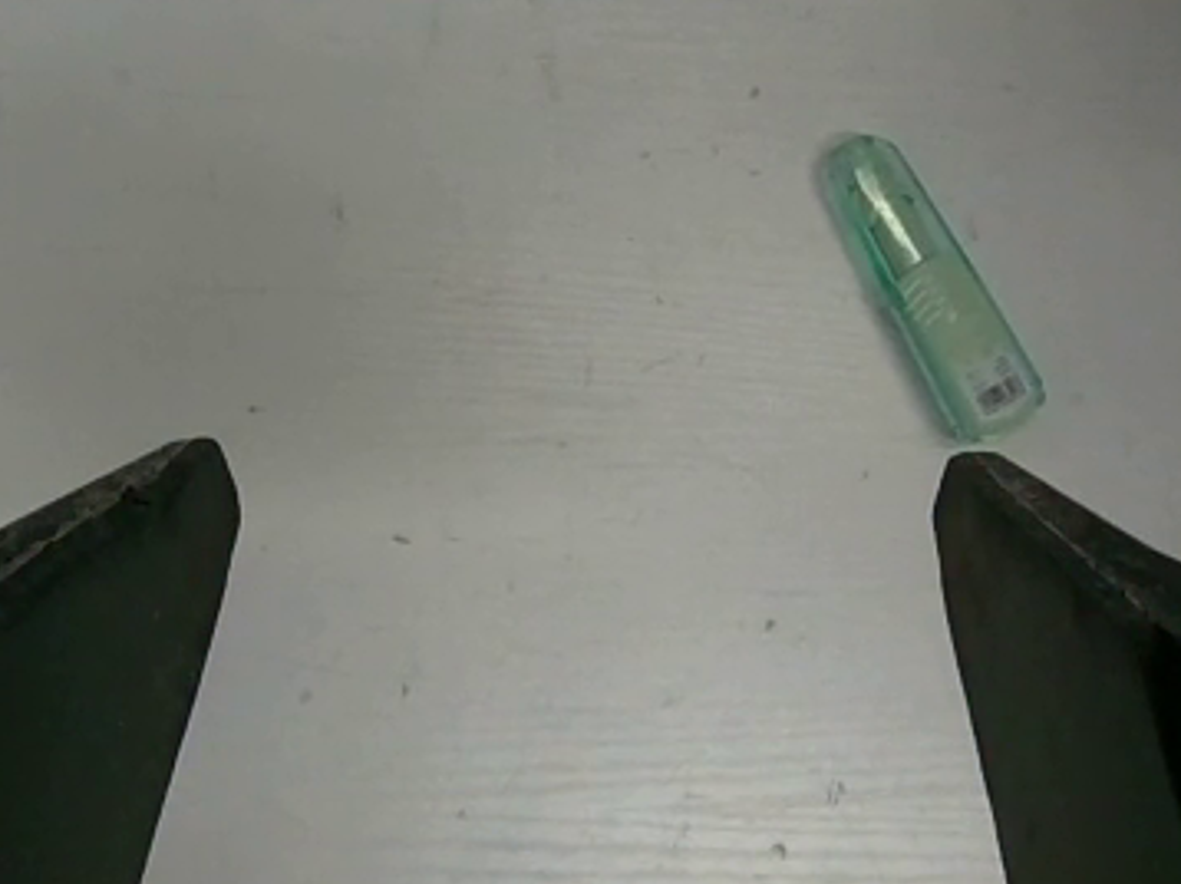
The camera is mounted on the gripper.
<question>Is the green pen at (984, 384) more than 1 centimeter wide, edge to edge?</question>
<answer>yes</answer>
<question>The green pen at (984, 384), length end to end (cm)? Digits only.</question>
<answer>9</answer>
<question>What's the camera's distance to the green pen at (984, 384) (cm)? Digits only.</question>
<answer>33</answer>
